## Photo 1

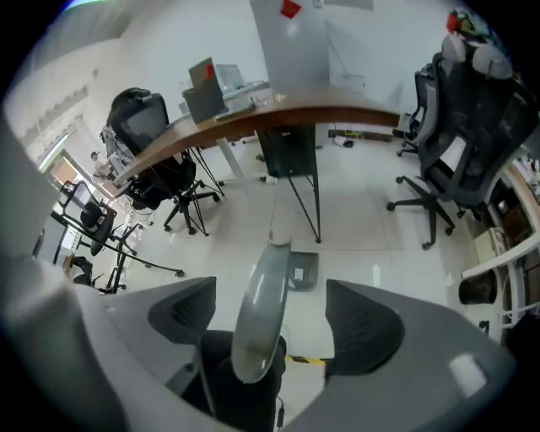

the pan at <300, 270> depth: 693 mm
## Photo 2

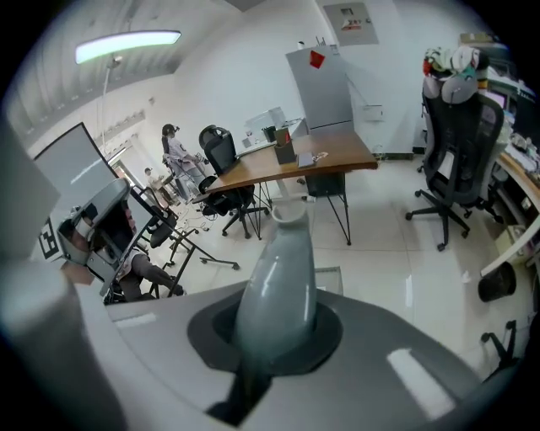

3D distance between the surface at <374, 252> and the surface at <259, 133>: 1561 mm
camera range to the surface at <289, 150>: 587 mm
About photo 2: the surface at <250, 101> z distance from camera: 1600 mm
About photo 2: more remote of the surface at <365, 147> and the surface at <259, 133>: the surface at <259, 133>
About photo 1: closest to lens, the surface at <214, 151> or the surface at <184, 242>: the surface at <184, 242>
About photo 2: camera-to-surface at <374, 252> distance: 806 mm
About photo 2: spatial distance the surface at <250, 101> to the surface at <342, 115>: 1421 mm
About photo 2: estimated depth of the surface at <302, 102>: 1039 mm
